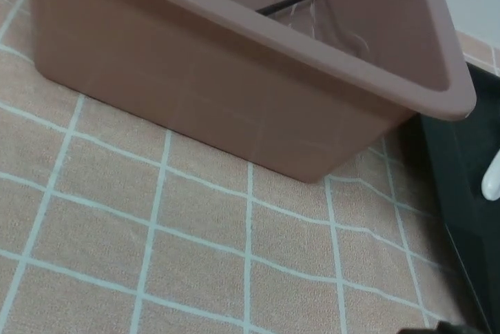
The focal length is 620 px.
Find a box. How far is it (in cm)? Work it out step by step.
Location: (195, 81)
Opposite edges: (40, 72), (468, 72)
Apparent size = 468 - 40 = 428 px
Actual size ≈ 20.5 cm
Depth = focal length × actual size / apparent size = 620 × 20.5 / 428 = 29.7 cm
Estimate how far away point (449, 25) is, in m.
0.325
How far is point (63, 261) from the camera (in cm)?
24.6
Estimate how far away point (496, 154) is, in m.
0.429
